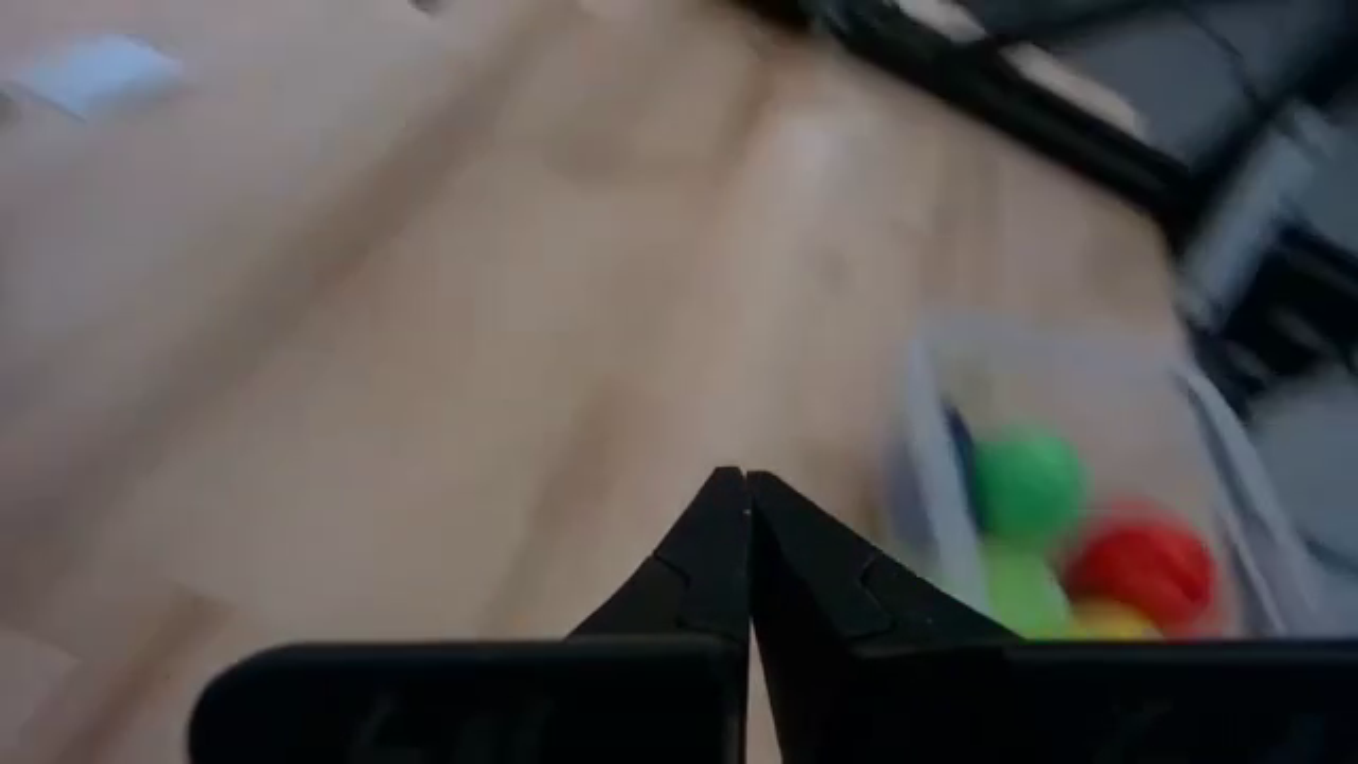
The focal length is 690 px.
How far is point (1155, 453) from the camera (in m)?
0.391
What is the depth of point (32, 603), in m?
0.189
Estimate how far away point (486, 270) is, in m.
0.304
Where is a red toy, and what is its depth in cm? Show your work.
Location: (1142, 565)
Endpoints: (1131, 605), (1162, 519)
Apparent span = √((1162 - 1131)² + (605 - 519)²) = 91 px
Physical span ≈ 3.8 cm
Depth = focal length · physical span / apparent span = 690 · 3.8 / 91 = 28.8 cm
